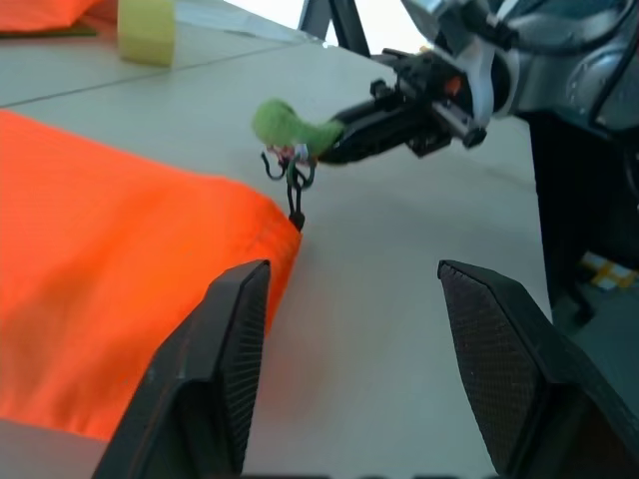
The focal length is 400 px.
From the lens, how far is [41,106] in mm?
270

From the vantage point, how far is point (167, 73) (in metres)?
0.378

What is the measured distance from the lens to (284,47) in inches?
22.07

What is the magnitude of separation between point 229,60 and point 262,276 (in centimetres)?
43.0

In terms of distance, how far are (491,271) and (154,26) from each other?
15.56 inches

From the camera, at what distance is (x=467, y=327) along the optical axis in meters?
0.088

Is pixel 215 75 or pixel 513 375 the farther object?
pixel 215 75

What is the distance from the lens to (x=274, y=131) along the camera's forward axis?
0.230m

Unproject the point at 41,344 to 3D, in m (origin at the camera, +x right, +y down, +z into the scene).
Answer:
(-0.083, 0.031, 0.116)

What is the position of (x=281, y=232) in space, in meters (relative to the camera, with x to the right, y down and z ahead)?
(-0.018, -0.004, 0.183)

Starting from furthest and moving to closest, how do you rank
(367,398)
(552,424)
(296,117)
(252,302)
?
1. (296,117)
2. (367,398)
3. (252,302)
4. (552,424)

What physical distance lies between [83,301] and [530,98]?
0.878ft

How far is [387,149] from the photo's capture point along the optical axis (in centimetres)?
26.1

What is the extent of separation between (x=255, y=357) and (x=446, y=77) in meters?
0.216

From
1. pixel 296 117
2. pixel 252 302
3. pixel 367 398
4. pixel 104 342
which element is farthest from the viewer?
pixel 296 117

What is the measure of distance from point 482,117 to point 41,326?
236mm

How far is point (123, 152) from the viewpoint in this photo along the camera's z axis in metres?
0.208

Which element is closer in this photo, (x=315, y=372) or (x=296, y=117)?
(x=315, y=372)

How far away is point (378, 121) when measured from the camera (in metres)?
0.248

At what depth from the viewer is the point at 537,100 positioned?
250mm

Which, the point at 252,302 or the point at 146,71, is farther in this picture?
the point at 146,71

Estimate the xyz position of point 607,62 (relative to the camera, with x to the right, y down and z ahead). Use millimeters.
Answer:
(173, -108, 233)

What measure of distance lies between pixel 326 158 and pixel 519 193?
21.3 centimetres
